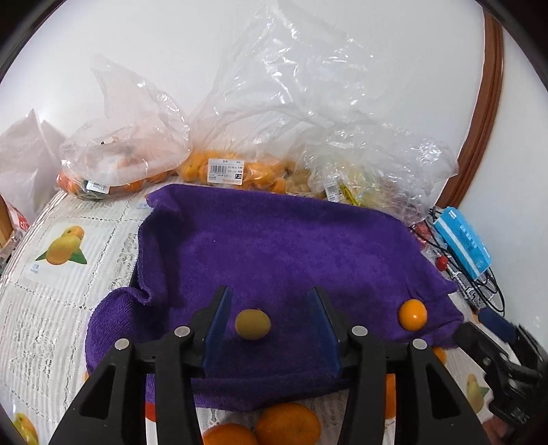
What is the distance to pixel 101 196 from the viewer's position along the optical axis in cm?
21.1

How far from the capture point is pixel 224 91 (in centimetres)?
15.9

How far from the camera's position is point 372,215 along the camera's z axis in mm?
291

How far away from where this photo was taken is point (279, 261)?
0.220m

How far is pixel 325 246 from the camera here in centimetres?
25.5

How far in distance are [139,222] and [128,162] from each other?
3.05 inches

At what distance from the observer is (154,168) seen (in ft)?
0.627

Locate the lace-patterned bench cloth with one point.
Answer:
[44, 308]

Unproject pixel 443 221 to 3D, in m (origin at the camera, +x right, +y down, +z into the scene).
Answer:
(0.357, -0.033, 0.325)

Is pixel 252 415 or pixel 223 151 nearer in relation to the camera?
pixel 252 415

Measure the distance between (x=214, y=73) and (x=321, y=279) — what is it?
374 mm

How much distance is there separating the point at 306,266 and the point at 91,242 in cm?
25.0

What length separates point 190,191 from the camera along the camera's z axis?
22.7 cm

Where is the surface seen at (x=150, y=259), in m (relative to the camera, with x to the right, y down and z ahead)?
(-0.096, 0.017, 0.149)

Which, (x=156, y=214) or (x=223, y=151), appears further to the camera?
(x=223, y=151)

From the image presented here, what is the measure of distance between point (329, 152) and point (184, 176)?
8.48 inches

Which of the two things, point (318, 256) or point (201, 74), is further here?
point (201, 74)

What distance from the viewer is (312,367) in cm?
14.1

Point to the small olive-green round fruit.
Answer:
[253,323]
